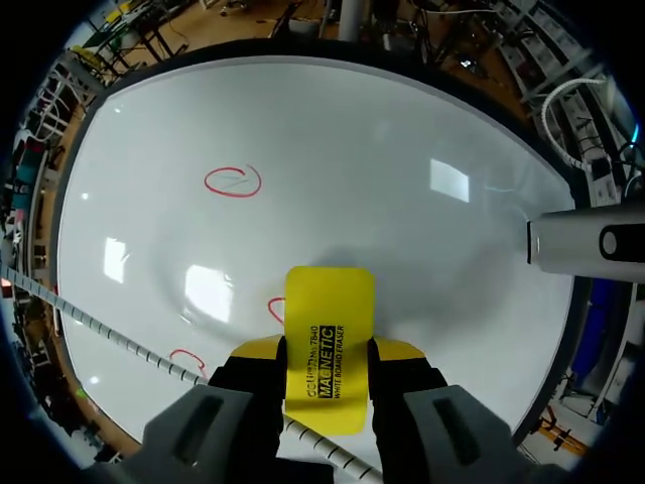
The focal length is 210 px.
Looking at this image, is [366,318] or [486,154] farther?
[486,154]

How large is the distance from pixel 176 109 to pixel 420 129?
9.72 inches

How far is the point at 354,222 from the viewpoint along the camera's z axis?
0.490 feet

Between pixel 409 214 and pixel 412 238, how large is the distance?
18 mm

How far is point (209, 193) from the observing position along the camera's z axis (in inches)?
5.73

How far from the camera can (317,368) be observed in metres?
0.096

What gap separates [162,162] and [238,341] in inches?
6.91

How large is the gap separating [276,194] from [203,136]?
9.5 centimetres

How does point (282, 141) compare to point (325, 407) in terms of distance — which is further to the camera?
point (282, 141)

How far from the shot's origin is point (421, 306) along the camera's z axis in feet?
0.489

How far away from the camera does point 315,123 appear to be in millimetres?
151

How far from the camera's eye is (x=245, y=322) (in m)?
0.143

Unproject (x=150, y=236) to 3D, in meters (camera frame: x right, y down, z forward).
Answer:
(-0.159, -0.009, 0.142)

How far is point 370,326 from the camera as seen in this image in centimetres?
10.1

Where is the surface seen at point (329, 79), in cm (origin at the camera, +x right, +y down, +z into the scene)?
(0.1, -15.7, 15.4)

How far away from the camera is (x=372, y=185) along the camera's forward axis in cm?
15.1

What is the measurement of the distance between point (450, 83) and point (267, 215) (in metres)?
0.254

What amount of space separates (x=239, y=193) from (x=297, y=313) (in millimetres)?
100

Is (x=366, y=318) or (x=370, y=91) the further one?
(x=370, y=91)

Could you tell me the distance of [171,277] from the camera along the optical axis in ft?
0.464

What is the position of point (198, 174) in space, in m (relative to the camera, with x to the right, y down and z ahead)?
(-0.108, -0.060, 0.146)
